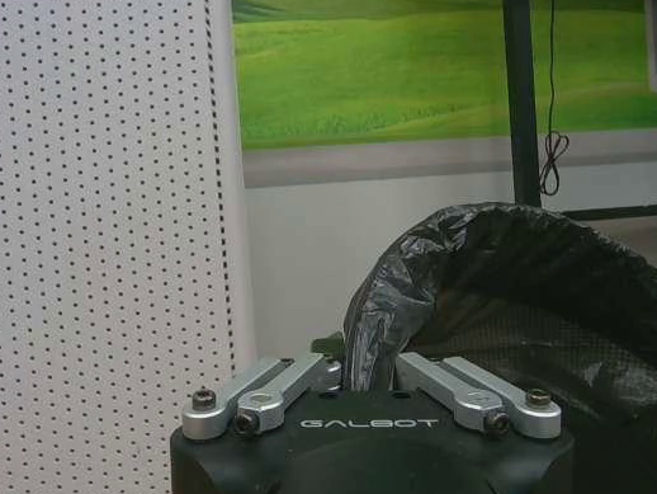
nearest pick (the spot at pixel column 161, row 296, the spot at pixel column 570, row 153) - The spot at pixel column 161, row 296.
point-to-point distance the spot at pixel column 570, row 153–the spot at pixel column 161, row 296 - 1064 mm.
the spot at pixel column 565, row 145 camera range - 1221 mm.
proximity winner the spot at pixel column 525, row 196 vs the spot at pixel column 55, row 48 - The spot at pixel column 55, row 48.
